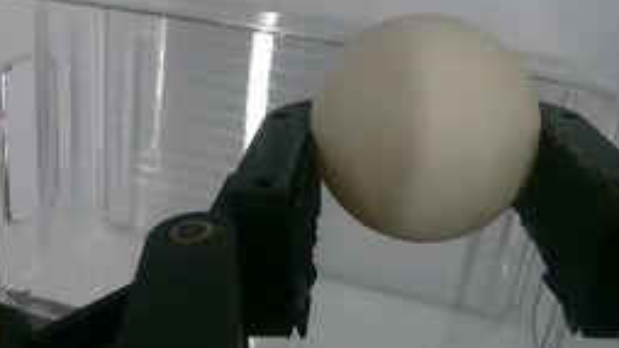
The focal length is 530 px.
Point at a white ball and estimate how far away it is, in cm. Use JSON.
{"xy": [425, 127], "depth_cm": 7.0}
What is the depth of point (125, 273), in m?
0.33
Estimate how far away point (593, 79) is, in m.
0.25
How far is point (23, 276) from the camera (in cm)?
35.1
